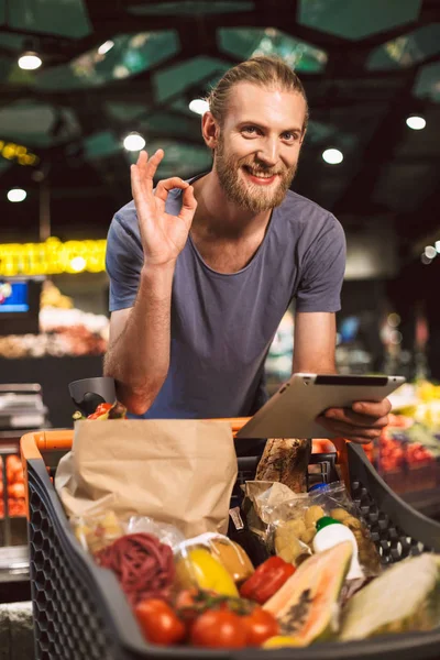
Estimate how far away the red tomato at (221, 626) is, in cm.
72.9
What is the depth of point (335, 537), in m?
1.068
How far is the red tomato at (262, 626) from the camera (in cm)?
77.4
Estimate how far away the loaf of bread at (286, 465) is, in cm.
127.3
